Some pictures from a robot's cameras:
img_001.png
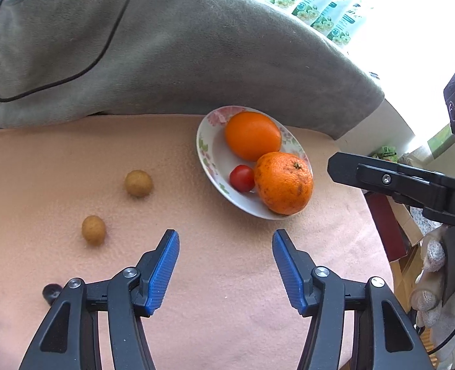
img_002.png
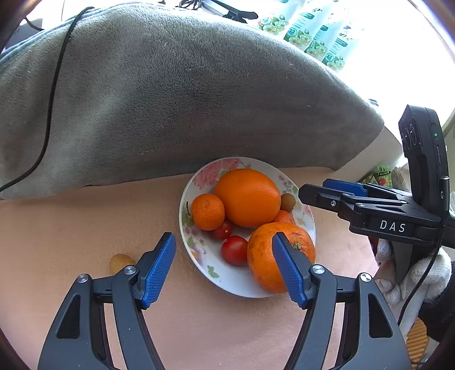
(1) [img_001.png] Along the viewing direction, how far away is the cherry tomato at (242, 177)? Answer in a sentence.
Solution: Looking through the camera, the cherry tomato at (242, 177) is about 23.0cm away.
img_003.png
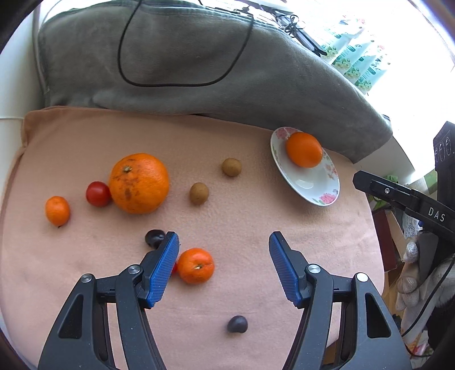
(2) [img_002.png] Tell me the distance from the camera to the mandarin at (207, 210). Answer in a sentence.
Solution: The mandarin at (207, 210) has a depth from the camera of 15.9cm.
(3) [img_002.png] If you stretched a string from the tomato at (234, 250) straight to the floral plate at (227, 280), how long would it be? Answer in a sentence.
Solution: The tomato at (234, 250) and the floral plate at (227, 280) sit about 3.2cm from each other.
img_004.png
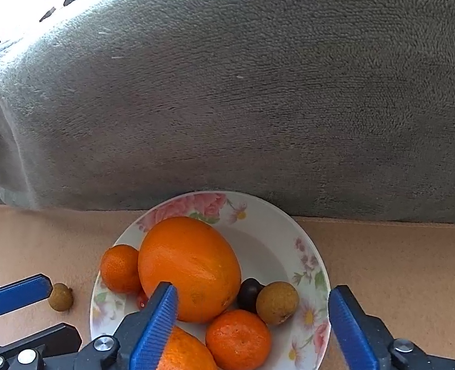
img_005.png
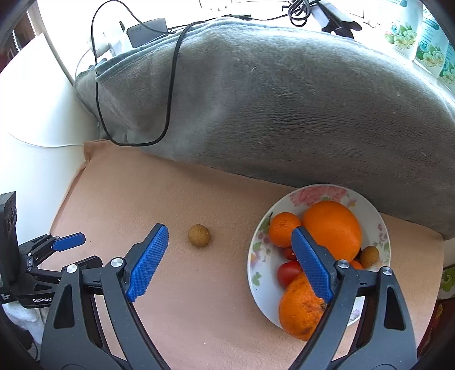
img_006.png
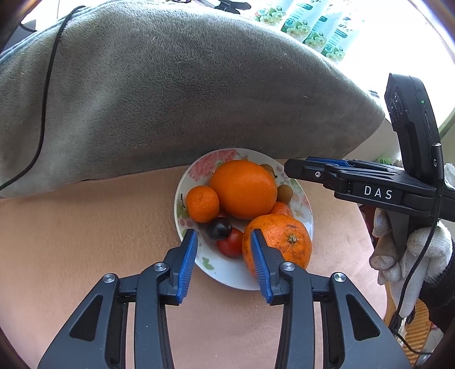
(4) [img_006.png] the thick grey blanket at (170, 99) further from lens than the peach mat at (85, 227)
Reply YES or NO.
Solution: NO
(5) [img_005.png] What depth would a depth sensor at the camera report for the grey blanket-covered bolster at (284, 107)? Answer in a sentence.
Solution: The depth of the grey blanket-covered bolster at (284, 107) is 11.1cm.
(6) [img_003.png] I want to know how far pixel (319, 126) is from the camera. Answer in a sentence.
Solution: The range from the camera to pixel (319, 126) is 31.7cm.
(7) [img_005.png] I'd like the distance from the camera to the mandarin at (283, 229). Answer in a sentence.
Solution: The distance from the camera to the mandarin at (283, 229) is 15.6cm.
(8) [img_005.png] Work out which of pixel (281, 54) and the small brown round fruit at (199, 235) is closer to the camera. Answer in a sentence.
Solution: In the depth comparison of pixel (281, 54) and the small brown round fruit at (199, 235), the closer one is pixel (281, 54).
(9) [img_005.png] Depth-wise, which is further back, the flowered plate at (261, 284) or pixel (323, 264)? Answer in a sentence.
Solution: Out of the flowered plate at (261, 284) and pixel (323, 264), the one further from the camera is the flowered plate at (261, 284).
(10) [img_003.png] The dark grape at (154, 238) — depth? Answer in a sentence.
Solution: Relative to the camera, the dark grape at (154, 238) sits at a depth of 17.0cm.
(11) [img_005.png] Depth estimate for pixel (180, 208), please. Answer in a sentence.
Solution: Pixel (180, 208) appears at a camera distance of 24.4cm.
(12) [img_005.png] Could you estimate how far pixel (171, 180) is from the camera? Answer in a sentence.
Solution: Pixel (171, 180) appears at a camera distance of 27.1cm.
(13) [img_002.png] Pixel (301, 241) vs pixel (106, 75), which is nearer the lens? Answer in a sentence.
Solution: Of pixel (301, 241) and pixel (106, 75), the lower depth value goes to pixel (106, 75).
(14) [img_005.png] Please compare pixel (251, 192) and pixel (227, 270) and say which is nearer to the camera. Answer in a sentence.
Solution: In the comparison between pixel (251, 192) and pixel (227, 270), the closer to the camera is pixel (227, 270).
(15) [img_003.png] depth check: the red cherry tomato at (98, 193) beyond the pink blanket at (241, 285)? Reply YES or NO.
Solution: NO
